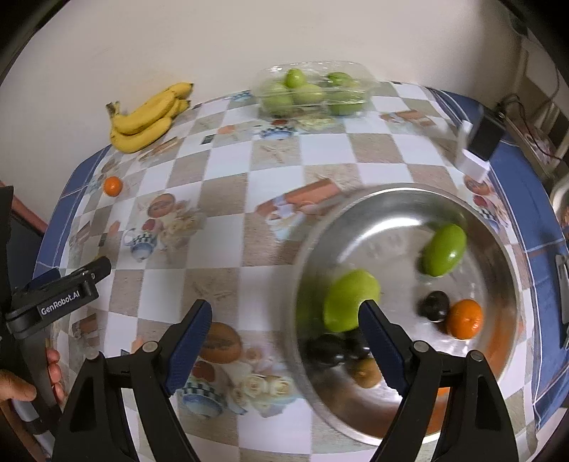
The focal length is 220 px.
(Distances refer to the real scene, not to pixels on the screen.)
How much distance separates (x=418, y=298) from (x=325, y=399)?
0.390ft

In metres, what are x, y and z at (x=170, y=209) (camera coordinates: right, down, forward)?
(-0.151, -0.046, 0.260)

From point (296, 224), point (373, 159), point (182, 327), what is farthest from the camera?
point (373, 159)

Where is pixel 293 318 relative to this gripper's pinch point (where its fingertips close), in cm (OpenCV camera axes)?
(0.6, 1.7, 2.3)

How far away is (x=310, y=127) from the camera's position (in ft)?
0.915

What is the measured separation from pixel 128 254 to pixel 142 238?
32 mm

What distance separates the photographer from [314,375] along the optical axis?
13.9cm

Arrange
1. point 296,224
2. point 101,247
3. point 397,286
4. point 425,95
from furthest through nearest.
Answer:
point 425,95, point 101,247, point 296,224, point 397,286

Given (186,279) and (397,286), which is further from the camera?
(186,279)

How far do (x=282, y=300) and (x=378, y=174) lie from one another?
0.580ft

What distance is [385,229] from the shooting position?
0.646ft

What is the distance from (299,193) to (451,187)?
0.637ft

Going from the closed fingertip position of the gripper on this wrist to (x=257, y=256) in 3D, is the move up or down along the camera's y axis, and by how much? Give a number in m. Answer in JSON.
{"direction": "up", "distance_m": 0.025}

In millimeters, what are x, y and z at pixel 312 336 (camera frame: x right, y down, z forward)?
(23, 73, 161)

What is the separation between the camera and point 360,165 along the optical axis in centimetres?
23.7

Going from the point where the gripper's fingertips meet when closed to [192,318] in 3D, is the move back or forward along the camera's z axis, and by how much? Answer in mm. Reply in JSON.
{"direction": "back", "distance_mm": 40}

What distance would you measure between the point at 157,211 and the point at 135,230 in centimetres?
4.5

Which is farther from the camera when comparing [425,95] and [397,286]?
[425,95]

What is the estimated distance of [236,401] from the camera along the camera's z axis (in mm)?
156

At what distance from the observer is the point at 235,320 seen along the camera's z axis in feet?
0.622

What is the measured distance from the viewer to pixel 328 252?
0.610ft

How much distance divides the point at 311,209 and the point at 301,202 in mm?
15

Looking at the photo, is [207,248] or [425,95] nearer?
[207,248]

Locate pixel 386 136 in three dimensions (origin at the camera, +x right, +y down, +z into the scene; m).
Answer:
(0.143, -0.150, 0.253)

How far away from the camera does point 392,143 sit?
0.809 feet

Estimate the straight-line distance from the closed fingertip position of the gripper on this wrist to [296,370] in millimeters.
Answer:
54

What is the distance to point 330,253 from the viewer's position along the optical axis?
188mm
